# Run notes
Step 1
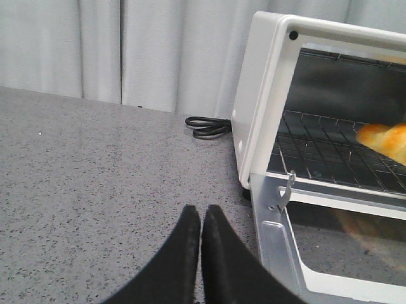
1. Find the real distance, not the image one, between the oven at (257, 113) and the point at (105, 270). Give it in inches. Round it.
8 in.
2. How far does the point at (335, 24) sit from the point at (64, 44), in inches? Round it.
19 in.
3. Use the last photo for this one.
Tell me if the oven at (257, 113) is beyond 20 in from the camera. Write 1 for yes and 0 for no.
0
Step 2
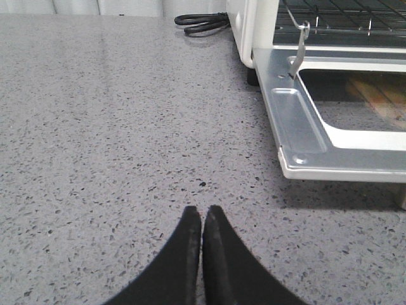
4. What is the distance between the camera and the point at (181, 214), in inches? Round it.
7 in.
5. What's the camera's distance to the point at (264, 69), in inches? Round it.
10 in.
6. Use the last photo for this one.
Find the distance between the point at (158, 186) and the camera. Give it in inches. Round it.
8 in.
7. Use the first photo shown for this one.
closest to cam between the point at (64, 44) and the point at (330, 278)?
The point at (330, 278).
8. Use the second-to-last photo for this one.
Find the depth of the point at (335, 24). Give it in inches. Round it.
11 in.
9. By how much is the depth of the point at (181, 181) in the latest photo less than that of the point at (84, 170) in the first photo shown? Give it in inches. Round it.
7 in.
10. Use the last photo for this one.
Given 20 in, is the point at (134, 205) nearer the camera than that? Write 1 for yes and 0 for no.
1
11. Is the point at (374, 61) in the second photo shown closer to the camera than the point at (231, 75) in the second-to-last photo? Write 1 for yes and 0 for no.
1
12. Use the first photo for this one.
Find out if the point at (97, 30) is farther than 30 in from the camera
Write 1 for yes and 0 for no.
0
